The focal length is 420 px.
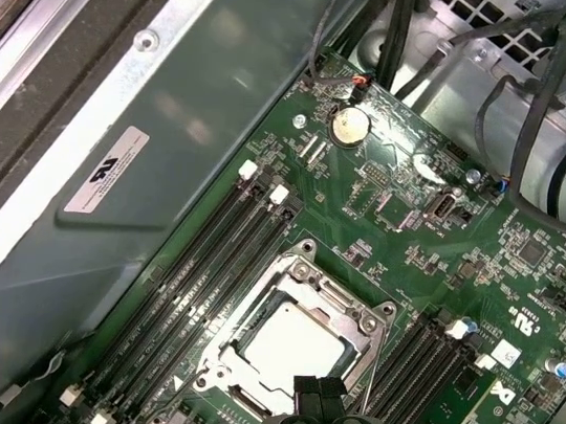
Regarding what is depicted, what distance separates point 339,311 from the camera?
21.9 centimetres

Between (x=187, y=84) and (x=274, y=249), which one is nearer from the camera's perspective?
(x=187, y=84)

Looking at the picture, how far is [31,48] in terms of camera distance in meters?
0.254

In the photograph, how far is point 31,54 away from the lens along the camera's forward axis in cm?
25.4

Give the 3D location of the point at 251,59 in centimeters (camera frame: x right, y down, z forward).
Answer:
(-1.2, -5.9, 16.1)

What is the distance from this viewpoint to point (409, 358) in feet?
0.733

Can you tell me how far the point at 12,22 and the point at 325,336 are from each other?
267mm

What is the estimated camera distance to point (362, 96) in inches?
9.03

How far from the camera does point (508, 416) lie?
0.730 ft

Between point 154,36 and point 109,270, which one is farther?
point 109,270

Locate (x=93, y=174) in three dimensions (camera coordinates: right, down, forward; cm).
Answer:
(-5.2, -1.0, 11.4)

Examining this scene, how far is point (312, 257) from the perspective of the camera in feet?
0.745

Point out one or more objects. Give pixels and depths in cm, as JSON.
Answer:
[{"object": "cpu cover", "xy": [354, 309], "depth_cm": 22.4}]

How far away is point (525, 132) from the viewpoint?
0.174m

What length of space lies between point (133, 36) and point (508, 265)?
0.222 metres

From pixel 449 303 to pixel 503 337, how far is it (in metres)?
0.036

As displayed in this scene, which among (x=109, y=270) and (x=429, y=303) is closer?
(x=109, y=270)

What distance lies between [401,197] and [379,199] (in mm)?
12
